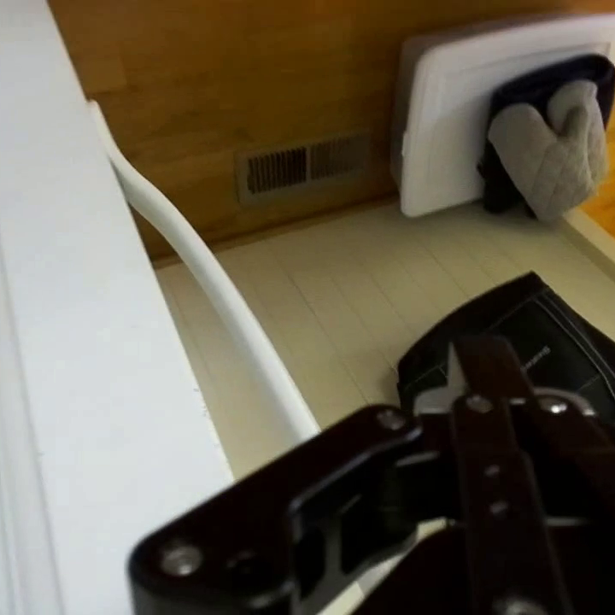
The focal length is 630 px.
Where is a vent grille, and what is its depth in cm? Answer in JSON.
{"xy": [285, 169], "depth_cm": 131.8}
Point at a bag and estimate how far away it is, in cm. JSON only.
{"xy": [574, 361], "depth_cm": 108.0}
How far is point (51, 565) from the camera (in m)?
0.22
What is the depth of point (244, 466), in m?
1.02
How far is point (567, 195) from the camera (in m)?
1.33
